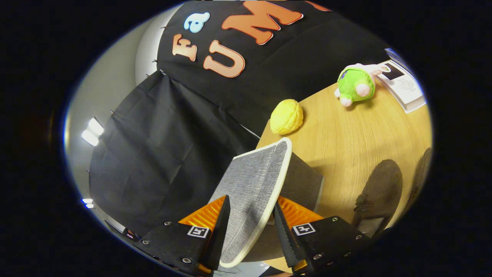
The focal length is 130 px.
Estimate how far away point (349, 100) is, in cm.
25.2
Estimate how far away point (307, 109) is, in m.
0.51
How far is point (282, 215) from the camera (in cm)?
9.1
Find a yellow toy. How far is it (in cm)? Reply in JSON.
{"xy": [287, 115], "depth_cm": 44.9}
